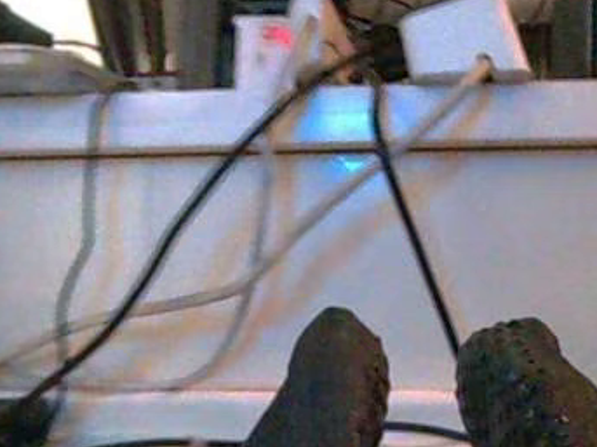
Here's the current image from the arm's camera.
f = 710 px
Give me the depth of pixel (359, 232).
(1) 219 mm
(2) 443 mm
(3) 1822 mm
(4) 899 mm
Answer:
2
Give me the depth of pixel (225, 409).
(1) 159 mm
(2) 461 mm
(3) 271 mm
(4) 786 mm
Answer:
2
Give me the depth of pixel (462, 376).
(1) 100 mm
(2) 32 mm
(3) 56 mm
(4) 177 mm
Answer:
1
